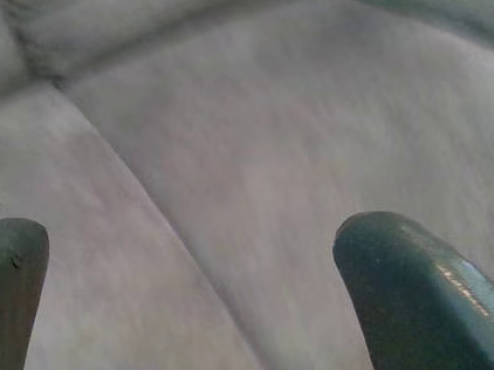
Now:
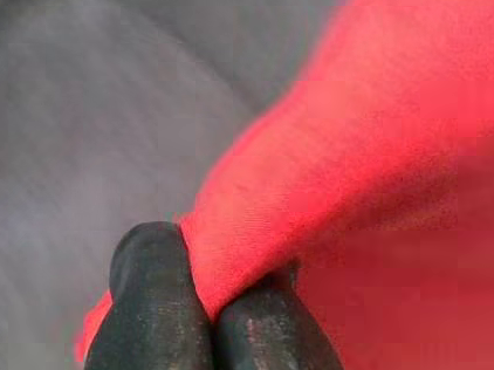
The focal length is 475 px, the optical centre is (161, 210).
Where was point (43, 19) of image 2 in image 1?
[16, 127]
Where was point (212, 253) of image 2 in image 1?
moved
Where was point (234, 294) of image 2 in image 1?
moved
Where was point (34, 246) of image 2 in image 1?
out of view
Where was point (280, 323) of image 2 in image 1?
on the gripper
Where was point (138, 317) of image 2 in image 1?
on the gripper
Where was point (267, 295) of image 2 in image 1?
on the gripper
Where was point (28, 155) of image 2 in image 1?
out of view
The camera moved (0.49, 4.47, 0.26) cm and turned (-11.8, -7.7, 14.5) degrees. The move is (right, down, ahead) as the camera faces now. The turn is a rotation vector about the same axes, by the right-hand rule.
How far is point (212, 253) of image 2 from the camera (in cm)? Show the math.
Same point in image 1: it moved, so can't triangulate
Depth ≈ 6.6 cm
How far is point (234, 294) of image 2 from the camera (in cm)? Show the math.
Same point in image 1: it moved, so can't triangulate
Depth ≈ 6.6 cm
